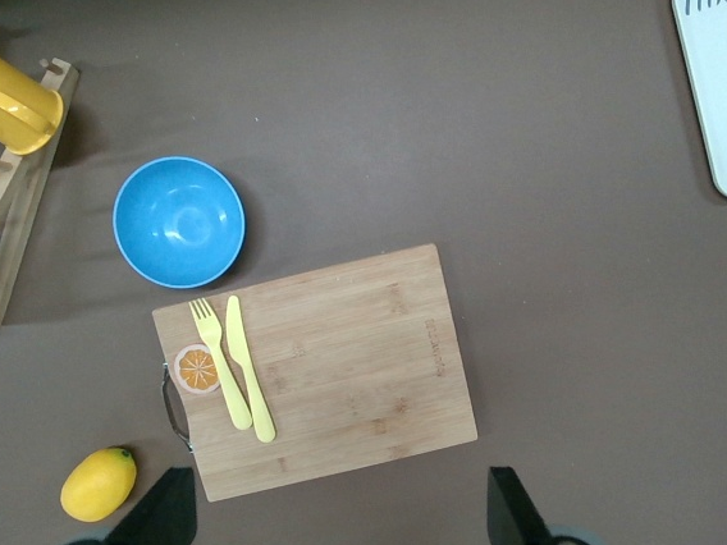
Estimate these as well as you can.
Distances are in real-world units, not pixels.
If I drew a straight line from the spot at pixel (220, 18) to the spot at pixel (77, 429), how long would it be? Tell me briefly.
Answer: ~49.8cm
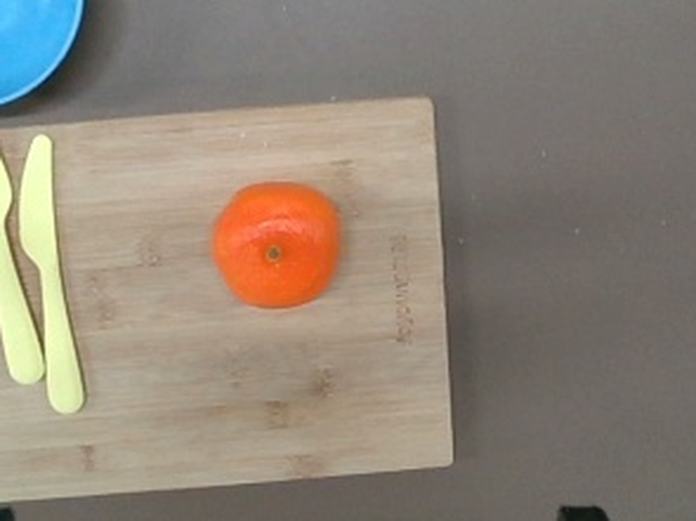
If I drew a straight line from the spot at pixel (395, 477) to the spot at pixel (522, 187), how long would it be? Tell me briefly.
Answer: ~20.7cm
